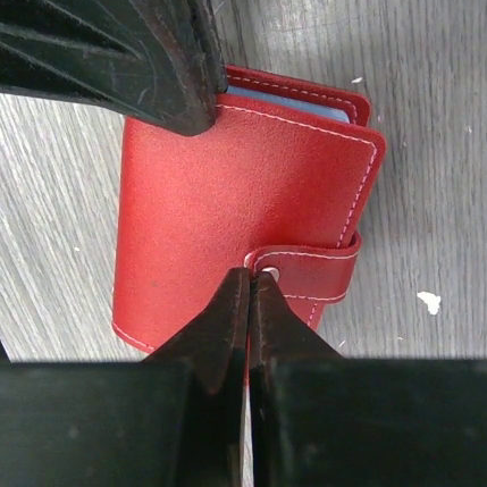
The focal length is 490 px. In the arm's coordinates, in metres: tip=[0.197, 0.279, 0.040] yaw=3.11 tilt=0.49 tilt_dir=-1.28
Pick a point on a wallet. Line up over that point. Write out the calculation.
Wallet: at (244, 194)
Where the gripper would land: (262, 237)
Error right in the image ≈ -0.002 m
Error up in the image ≈ 0.026 m
Image right, in the arm's axes = (cos(yaw), sin(yaw)) = (cos(3.11), sin(3.11)) = (-1.000, 0.032)
Image up, in the arm's axes = (-sin(yaw), cos(yaw)) = (-0.032, -1.000)
Move = error right · image right + error up · image up = -0.002 · (-1.000, 0.032) + 0.026 · (-0.032, -1.000) = (0.001, -0.026) m
Target = tip + move = (0.197, 0.279) + (0.001, -0.026) = (0.198, 0.253) m
Distance to move = √(0.001² + (-0.026)²) = 0.026 m
Lined up already (within 0.02 m)? 0.026 ≥ 0.02, so no
